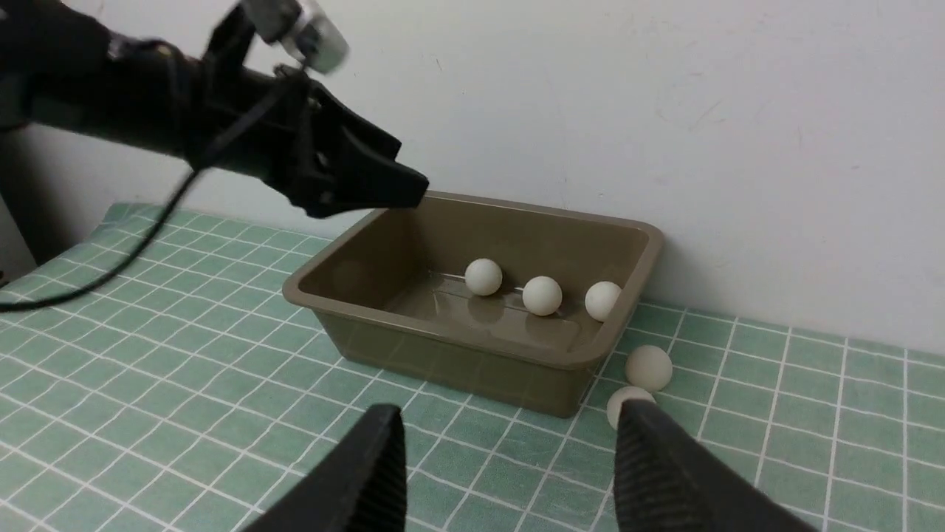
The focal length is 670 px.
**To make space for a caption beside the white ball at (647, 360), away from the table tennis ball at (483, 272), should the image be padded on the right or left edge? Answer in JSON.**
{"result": "right"}

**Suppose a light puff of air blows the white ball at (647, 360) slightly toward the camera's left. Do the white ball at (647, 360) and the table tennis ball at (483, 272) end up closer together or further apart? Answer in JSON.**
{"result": "closer together"}

